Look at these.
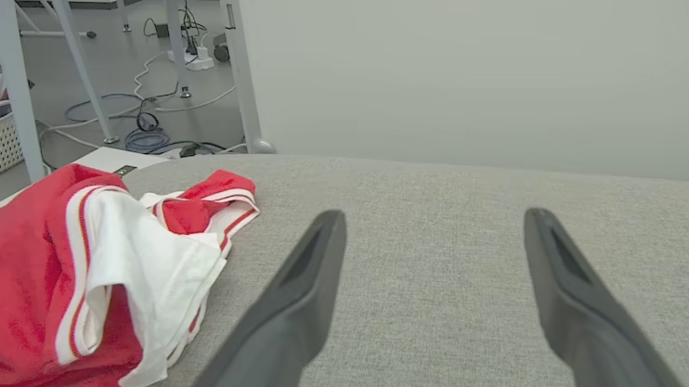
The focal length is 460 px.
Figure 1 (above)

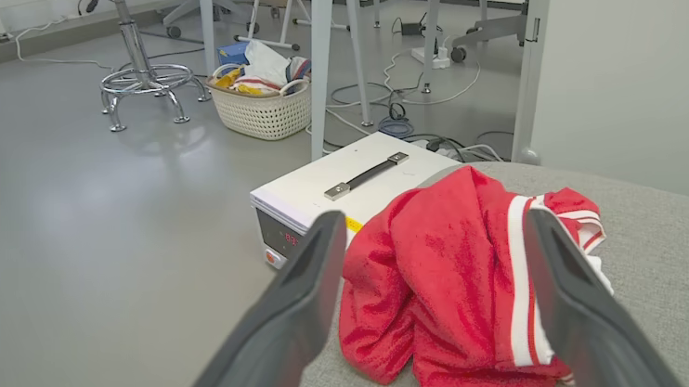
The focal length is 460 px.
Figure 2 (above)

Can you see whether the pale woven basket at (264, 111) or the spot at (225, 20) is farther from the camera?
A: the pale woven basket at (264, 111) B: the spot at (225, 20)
B
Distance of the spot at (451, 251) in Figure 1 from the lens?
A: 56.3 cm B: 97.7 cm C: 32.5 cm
C
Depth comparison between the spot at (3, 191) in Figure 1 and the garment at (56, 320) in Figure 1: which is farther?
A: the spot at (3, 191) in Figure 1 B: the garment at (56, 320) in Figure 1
A
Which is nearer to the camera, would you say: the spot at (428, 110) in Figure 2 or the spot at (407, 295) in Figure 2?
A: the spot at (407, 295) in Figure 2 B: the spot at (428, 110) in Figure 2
A
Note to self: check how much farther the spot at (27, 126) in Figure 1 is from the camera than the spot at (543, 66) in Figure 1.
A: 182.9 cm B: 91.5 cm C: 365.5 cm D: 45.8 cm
D
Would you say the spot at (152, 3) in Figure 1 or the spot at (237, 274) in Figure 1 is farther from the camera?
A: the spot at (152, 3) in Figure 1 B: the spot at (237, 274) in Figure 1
A
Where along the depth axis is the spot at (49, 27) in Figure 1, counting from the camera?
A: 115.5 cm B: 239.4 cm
B
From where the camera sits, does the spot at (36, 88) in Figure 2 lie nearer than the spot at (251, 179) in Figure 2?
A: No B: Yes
A
